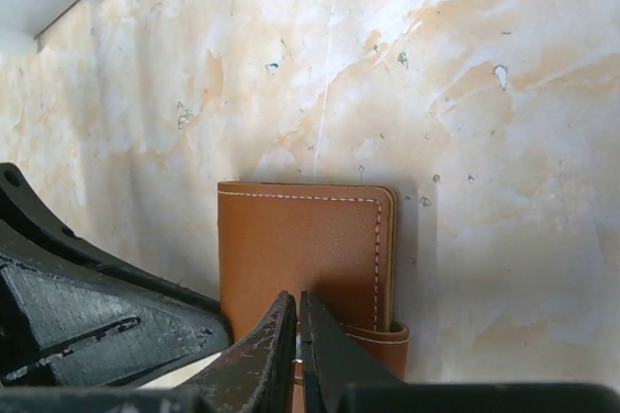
Q: lateral offset of the brown leather card holder near x=307, y=237 from the end effector's fingertips. In m, please. Use signs: + is right.
0.002

